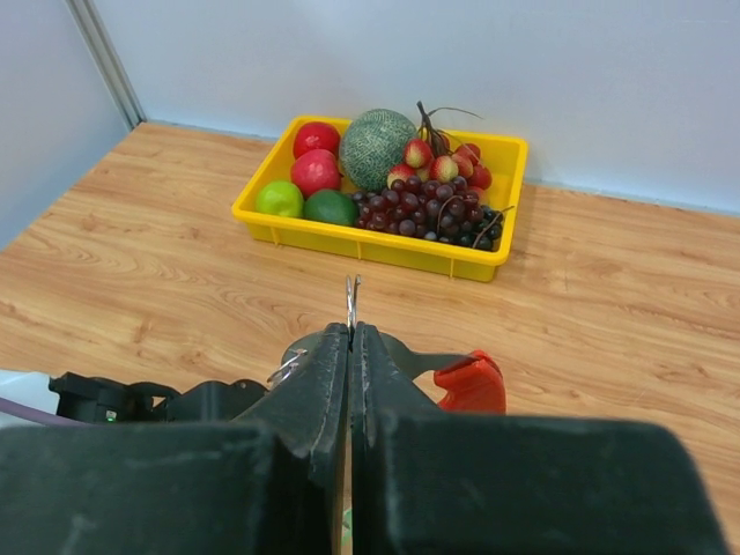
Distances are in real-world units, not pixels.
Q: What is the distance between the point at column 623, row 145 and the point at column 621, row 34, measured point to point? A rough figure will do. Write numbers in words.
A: one hundred fifty-four millimetres
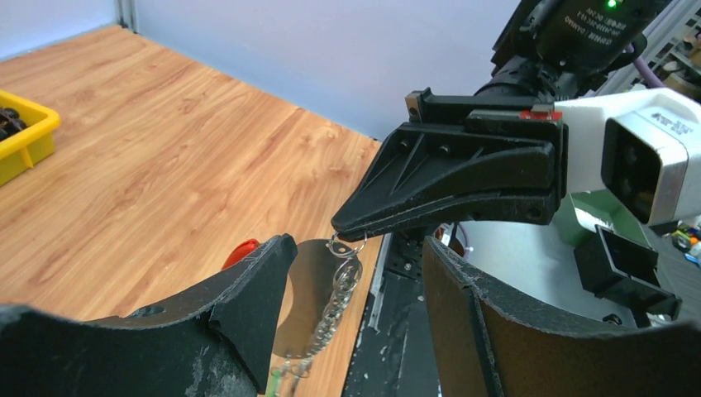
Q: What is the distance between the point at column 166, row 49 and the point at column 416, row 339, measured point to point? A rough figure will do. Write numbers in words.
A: seven hundred eighty-two millimetres
